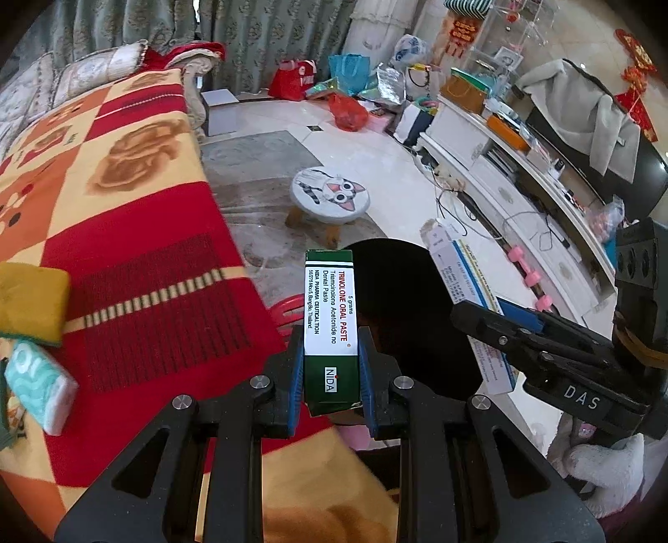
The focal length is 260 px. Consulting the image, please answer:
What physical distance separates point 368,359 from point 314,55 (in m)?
2.417

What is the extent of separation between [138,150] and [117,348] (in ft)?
0.965

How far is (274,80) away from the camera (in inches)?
61.54

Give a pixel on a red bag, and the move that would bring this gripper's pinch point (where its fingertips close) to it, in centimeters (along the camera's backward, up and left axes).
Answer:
(348, 112), offset (-133.1, 109.6, -11.6)

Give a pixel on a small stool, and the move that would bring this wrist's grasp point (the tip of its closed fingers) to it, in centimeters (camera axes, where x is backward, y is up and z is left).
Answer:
[330,196], offset (-66.7, 28.0, 0.2)

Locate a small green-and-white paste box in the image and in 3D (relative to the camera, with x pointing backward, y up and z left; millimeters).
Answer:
[332, 329], at (-109, -24, -1)

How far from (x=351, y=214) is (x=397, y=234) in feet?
1.092

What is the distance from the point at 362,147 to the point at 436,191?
1.687ft

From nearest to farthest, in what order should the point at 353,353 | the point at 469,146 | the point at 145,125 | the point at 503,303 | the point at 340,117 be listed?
1. the point at 353,353
2. the point at 503,303
3. the point at 145,125
4. the point at 469,146
5. the point at 340,117

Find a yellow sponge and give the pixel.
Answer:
(32, 303)

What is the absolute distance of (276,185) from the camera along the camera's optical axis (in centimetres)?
102.0

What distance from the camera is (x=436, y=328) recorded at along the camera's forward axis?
12.65 inches

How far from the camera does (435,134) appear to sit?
1.392 metres

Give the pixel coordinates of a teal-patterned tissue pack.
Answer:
(39,386)

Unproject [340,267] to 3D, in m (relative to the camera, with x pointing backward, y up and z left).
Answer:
(-0.123, 0.003, -0.005)

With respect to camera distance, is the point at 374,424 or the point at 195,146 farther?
the point at 195,146

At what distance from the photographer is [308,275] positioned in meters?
0.120

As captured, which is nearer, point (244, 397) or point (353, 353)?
point (244, 397)

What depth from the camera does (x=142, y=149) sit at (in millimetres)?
270

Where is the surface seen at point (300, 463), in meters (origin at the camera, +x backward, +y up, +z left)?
(-0.136, -0.126, 0.020)

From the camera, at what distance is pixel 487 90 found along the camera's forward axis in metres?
1.014

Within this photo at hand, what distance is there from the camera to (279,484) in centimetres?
12.3
